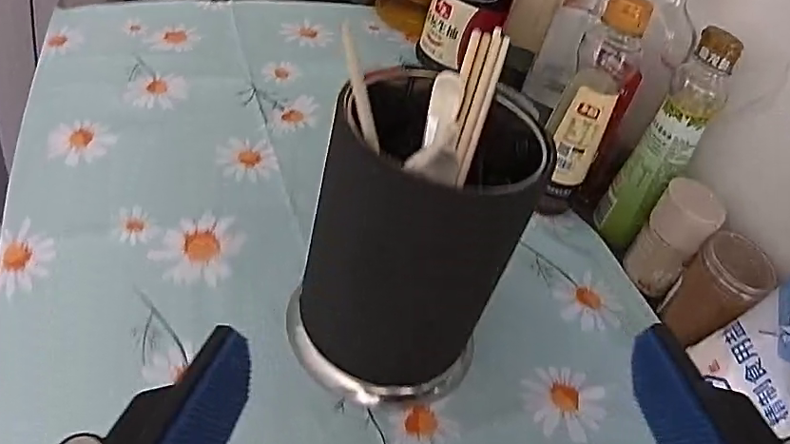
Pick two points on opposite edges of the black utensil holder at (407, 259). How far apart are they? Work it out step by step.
Real span ≈ 9.6 cm
Edge pixels: (316, 213), (506, 262)
Span in pixels = √((506 − 316)² + (262 − 213)²) = 196 px
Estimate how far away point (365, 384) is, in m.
0.327
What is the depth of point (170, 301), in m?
0.338
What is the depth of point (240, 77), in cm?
55.0
